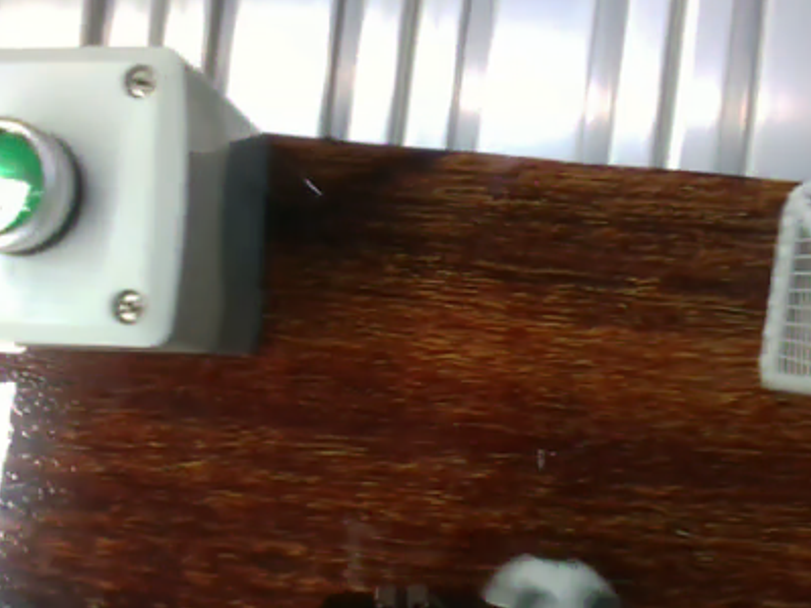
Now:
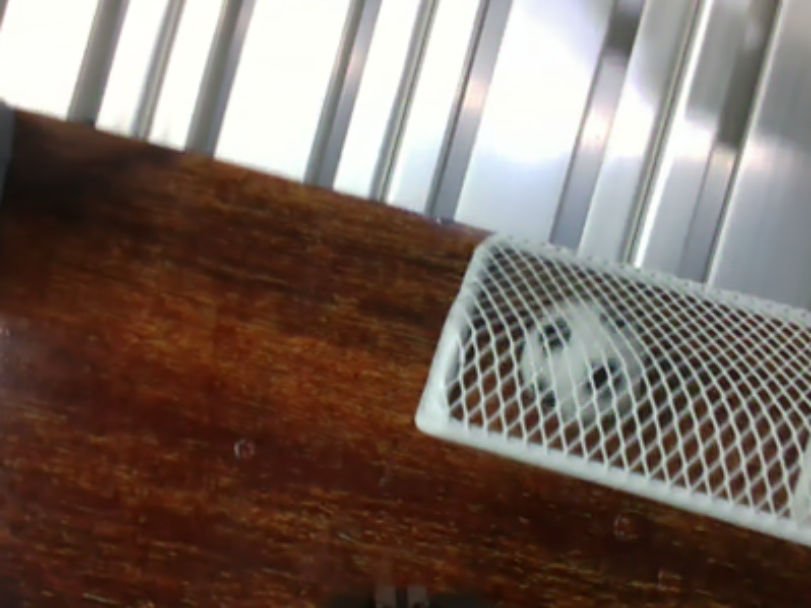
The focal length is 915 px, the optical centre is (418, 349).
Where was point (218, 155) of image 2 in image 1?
[481, 150]
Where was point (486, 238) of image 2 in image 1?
[794, 189]
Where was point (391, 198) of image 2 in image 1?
[673, 167]
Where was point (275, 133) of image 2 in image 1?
[537, 119]
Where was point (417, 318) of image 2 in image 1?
[726, 287]
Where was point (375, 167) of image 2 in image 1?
[650, 138]
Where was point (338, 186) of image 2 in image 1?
[614, 162]
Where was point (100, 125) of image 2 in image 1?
[351, 139]
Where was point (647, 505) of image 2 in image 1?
out of view
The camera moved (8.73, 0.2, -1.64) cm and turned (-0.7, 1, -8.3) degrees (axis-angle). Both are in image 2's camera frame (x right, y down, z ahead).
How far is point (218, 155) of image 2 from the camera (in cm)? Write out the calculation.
Same point in image 1: (481, 150)
Lens distortion: small
Corrected for the turn = (481, 150) rotated by (0.7, -1, 8.3) degrees = (494, 149)
Disparity in x = 494 − 218 = 276 px
Pixels from centre = 494 − 418 = 76 px
Depth = (focal length × move right − pixels from centre × move ahead) / disparity = (915 × 8.73 − 76 × (-1.64)) / 276 = (7987.95 − (-124.64)) / 276 = 8112.59 / 276 = 29.4 cm
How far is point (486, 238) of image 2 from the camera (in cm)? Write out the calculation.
Same point in image 1: (794, 189)
Lens distortion: small
Corrected for the turn = (794, 189) rotated by (0.7, -1, 8.3) degrees = (796, 233)
Disparity in x = 796 − 486 = 310 px
Pixels from centre = 796 − 418 = 378 px
Depth = (focal length × move right − pixels from centre × move ahead) / disparity = (915 × 8.73 − 378 × (-1.64)) / 310 = (7987.95 − (-619.92)) / 310 = 8607.87 / 310 = 27.8 cm
